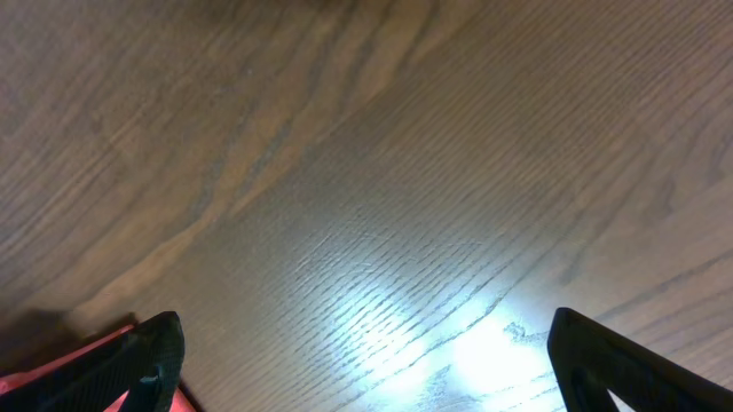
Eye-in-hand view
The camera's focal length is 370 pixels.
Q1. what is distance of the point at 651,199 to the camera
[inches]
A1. approx. 9.5 in

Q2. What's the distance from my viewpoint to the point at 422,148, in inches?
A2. approx. 9.4 in

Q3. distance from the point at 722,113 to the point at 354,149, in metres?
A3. approx. 0.229 m

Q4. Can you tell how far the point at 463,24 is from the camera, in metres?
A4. approx. 0.223 m

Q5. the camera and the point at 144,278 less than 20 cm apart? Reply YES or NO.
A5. NO

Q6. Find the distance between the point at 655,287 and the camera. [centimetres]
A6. approx. 25.3 cm

